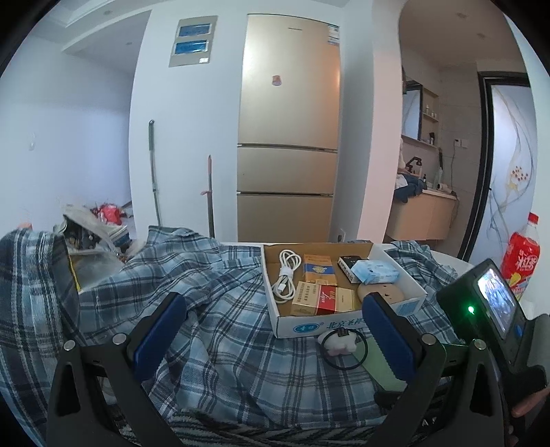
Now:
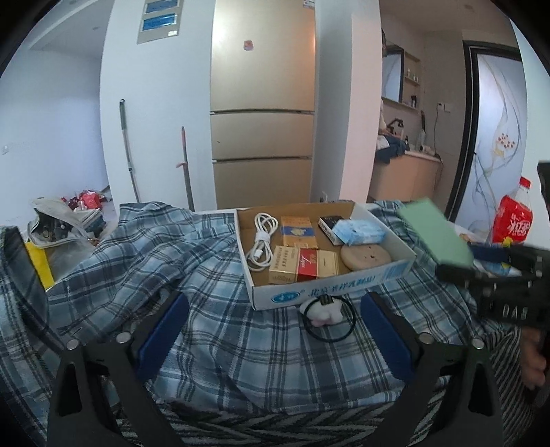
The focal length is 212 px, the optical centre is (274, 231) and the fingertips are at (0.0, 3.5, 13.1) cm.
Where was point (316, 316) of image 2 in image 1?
[332, 346]
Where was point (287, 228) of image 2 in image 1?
[309, 265]
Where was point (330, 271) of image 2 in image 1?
[347, 307]
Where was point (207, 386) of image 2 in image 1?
[229, 401]
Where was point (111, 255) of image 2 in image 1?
[141, 274]
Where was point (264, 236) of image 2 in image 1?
[287, 271]
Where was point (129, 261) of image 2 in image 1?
[158, 282]
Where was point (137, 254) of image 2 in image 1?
[165, 276]
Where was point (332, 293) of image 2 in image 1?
[348, 326]
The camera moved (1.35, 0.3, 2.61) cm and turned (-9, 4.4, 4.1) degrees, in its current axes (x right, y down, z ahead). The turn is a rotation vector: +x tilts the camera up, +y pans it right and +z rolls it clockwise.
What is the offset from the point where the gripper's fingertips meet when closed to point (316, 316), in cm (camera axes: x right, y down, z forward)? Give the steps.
In image 1: (332, 346)
Lens distortion: too large to triangulate
Depth by eye ≈ 19.6 cm
Right of the camera ≈ 4.1 cm
Down from the camera ≈ 8.4 cm
From the fingertips = (right, down, depth) - fingertips = (4.1, 8.4, 19.6) - (0.0, 3.5, 13.1) = (4.1, 4.9, 6.5) cm
Between the fingers? no
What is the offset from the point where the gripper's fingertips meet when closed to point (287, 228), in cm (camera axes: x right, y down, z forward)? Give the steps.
In image 1: (309, 265)
Lens distortion: small
Without the rotation = (309, 265) rotated by (9, -4.4, -4.1) degrees = (293, 229)
Shift in x = 293 - 287 = 6 px, too small to triangulate
Depth by eye ≈ 33.7 cm
Right of the camera ≈ 1.9 cm
Down from the camera ≈ -0.6 cm
From the fingertips = (right, down, depth) - fingertips = (1.9, -0.6, 33.7) - (0.0, 3.5, 13.1) = (1.9, -4.1, 20.6) cm
Between the fingers? no
